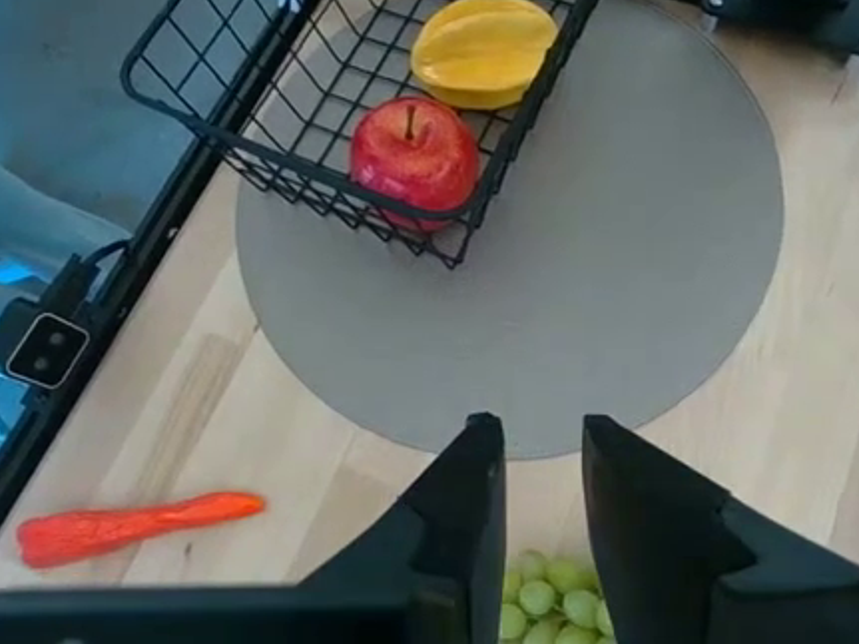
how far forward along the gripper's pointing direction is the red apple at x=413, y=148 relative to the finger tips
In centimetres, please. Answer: 30.3cm
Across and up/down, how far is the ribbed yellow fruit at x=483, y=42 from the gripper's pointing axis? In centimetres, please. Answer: left by 1.4cm, up by 9.2cm
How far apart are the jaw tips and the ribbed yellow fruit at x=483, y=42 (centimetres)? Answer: 38.4cm
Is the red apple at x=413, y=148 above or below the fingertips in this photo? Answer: above
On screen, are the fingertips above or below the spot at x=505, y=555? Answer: above
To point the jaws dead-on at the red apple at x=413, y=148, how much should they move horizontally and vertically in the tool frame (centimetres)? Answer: left by 5.5cm, up by 2.8cm
